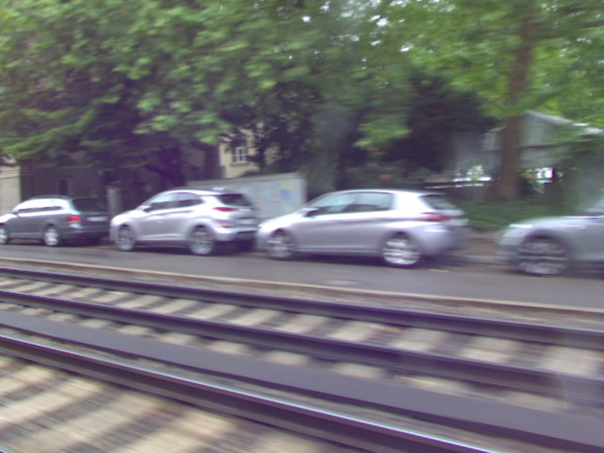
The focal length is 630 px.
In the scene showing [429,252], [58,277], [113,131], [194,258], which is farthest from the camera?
[113,131]

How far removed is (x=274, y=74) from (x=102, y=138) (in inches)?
243

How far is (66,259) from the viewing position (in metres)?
12.8

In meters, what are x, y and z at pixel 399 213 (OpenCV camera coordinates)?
(1.74, -0.25, 11.92)

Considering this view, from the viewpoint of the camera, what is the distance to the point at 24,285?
970 centimetres

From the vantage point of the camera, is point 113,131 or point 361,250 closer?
point 361,250

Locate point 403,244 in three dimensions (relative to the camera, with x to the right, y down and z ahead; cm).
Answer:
(178, 32, 1181)

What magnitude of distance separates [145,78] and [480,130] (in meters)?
9.88

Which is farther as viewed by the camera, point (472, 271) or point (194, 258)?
point (194, 258)

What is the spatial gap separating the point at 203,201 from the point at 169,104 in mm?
4791

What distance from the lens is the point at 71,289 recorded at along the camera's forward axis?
365 inches

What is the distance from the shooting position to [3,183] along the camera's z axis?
26481 millimetres

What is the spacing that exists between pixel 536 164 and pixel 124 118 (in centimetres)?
1334

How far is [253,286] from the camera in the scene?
28.6ft

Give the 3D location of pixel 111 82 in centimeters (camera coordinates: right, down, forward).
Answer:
(-583, -430, 1854)

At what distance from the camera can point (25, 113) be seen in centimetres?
1854

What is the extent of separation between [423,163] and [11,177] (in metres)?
17.6

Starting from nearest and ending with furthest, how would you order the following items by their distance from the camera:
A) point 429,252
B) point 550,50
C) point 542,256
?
point 542,256
point 429,252
point 550,50

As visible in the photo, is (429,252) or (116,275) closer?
(116,275)

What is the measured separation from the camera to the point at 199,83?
16796mm

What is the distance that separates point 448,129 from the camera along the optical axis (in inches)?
756

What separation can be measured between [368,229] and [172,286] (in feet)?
15.2

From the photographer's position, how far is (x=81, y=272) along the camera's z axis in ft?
31.9
